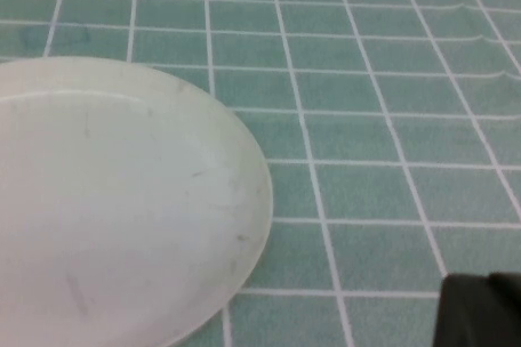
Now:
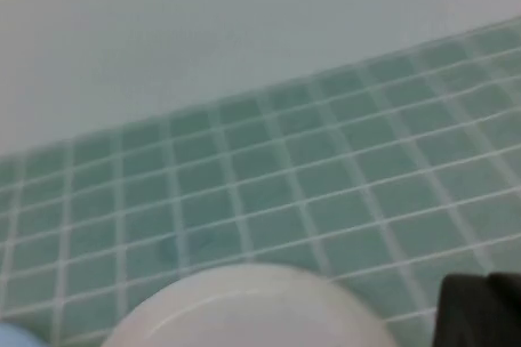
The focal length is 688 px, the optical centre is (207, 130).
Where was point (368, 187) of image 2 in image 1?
[286, 36]
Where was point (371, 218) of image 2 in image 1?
[285, 65]
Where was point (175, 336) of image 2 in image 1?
[6, 120]
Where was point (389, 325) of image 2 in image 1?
[269, 165]
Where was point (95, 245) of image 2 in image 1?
out of view
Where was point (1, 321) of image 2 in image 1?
out of view
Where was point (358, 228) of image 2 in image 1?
[266, 71]
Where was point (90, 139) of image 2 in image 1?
out of view
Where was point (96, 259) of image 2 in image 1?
out of view
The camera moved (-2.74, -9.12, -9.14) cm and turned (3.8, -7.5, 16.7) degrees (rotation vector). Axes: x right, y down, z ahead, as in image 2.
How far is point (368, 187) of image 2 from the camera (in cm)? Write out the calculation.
In image 1: (286, 36)
Lens distortion: small
Without the rotation = (286, 36) rotated by (-3.8, 7.5, -16.7) degrees = (352, 48)
Parallax in y = 48 − 187 = -139 px
Pixels from centre = 48 − 130 = -82 px
Depth = (focal length × move down − pixels from centre × move ahead) / parallax = (688 × (-9.12) − (-82) × (-9.14)) / (-139) = (-6274.56 − 749.48) / (-139) = -7024.04 / (-139) = 50.5 cm
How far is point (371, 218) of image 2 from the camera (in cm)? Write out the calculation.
In image 1: (285, 65)
Lens distortion: small
Without the rotation = (285, 65) rotated by (-3.8, 7.5, -16.7) degrees = (360, 76)
Parallax in y = 76 − 218 = -142 px
Pixels from centre = 76 − 130 = -54 px
Depth = (focal length × move down − pixels from centre × move ahead) / parallax = (688 × (-9.12) − (-54) × (-9.14)) / (-142) = (-6274.56 − 493.56) / (-142) = -6768.12 / (-142) = 47.7 cm
